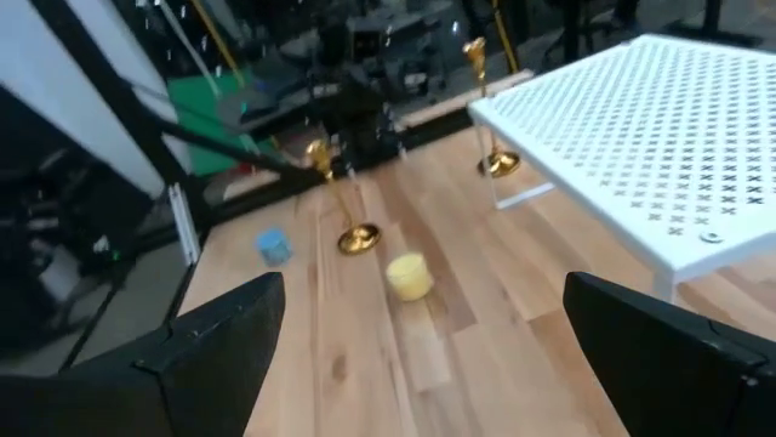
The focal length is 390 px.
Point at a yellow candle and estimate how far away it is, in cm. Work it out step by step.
Pixel: (410, 279)
Opposite edges: (400, 256), (419, 298)
Span in the image = √((419 − 400)² + (298 − 256)²) = 46 px
Actual span ≈ 5.3 cm
Distance = focal length × actual span ÷ span in the image = 390 × 5.3 ÷ 46 = 44.9 cm
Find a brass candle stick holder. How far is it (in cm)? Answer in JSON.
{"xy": [500, 163], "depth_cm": 63.0}
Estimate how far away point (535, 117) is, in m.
0.385
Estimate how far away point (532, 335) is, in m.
0.374
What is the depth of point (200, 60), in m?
3.205
